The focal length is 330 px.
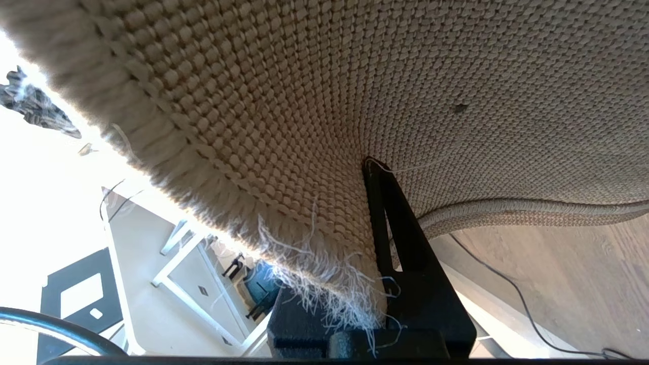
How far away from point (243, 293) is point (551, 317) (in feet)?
3.643

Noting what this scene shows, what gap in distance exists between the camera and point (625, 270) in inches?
19.51

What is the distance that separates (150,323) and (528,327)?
116.7 centimetres

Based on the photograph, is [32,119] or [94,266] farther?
[32,119]

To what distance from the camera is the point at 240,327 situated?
117.1 centimetres

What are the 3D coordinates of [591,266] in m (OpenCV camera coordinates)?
(0.454, 0.130, 0.561)

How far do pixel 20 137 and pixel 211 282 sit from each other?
3.698 ft

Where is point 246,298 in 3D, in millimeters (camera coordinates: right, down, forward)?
(-329, 459, 1404)

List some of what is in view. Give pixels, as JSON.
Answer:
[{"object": "thin dark cable", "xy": [524, 301]}]

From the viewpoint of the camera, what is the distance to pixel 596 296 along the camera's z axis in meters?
0.637

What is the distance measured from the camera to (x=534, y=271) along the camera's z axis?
2.533ft

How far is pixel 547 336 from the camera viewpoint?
41.87 inches

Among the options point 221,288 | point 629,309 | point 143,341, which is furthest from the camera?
point 221,288

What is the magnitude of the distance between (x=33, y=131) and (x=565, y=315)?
84.33 inches

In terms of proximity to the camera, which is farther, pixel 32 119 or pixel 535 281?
pixel 32 119

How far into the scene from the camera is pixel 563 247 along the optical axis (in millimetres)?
577

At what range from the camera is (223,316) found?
1131 mm

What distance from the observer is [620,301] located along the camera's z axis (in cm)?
58.6
